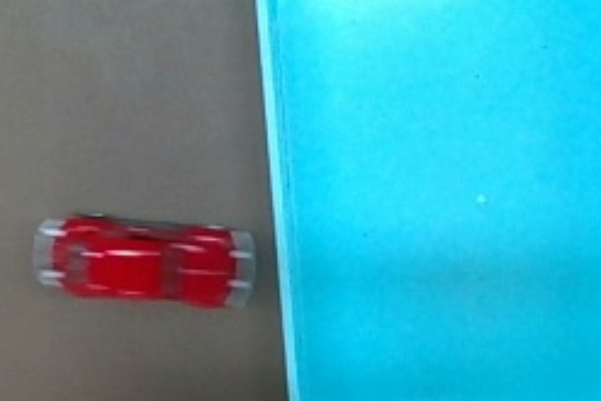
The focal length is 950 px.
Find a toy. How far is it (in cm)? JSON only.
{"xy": [96, 256], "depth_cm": 48.8}
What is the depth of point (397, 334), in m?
0.549
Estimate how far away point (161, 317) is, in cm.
54.8
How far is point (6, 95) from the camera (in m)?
0.525
